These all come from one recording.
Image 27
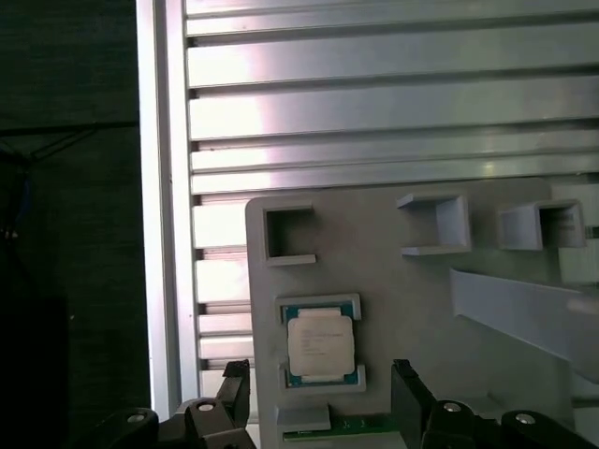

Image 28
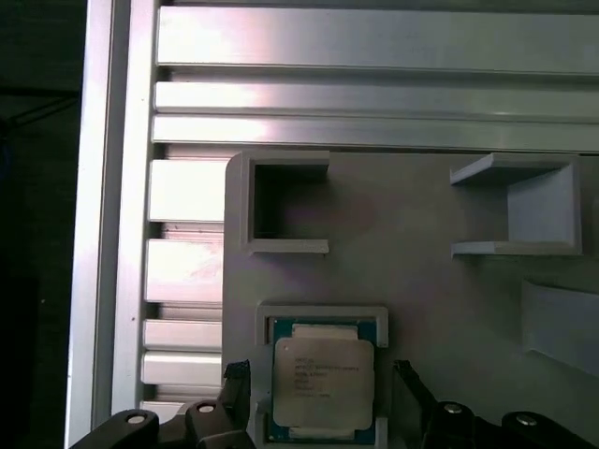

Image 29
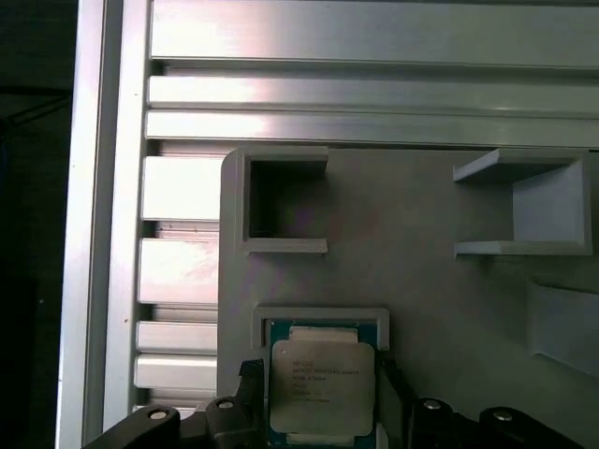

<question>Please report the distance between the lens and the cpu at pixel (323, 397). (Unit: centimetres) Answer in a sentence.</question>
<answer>Judging by eye, the cpu at pixel (323, 397) is 15.1 centimetres from the camera.</answer>
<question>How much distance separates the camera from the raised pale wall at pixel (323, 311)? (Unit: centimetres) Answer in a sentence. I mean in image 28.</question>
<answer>The camera sees the raised pale wall at pixel (323, 311) at a depth of 16.3 centimetres.</answer>
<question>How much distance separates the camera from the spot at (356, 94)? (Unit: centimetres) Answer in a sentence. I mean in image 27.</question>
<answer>Looking through the camera, the spot at (356, 94) is about 27.3 centimetres away.</answer>
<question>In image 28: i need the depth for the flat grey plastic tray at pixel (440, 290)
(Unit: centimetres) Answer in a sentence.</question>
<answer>In camera coordinates, the flat grey plastic tray at pixel (440, 290) has a depth of 17.4 centimetres.</answer>
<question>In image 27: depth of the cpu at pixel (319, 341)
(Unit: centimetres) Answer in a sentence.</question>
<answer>The cpu at pixel (319, 341) has a depth from the camera of 24.4 centimetres.</answer>
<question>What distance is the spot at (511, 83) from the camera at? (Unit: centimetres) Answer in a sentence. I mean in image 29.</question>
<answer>Relative to the camera, the spot at (511, 83) sits at a depth of 18.0 centimetres.</answer>
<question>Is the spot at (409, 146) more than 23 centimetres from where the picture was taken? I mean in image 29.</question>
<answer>no</answer>
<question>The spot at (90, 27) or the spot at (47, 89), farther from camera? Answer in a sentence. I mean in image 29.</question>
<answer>Of the spot at (90, 27) and the spot at (47, 89), the one farther from the camera is the spot at (47, 89).</answer>
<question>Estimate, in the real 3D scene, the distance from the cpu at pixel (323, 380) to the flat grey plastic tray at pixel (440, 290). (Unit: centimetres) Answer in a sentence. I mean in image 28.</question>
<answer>The distance of the cpu at pixel (323, 380) from the flat grey plastic tray at pixel (440, 290) is about 6.8 centimetres.</answer>
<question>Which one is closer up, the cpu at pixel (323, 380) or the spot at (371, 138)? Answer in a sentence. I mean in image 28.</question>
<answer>Depth-wise, of the cpu at pixel (323, 380) and the spot at (371, 138), the nearer is the cpu at pixel (323, 380).</answer>
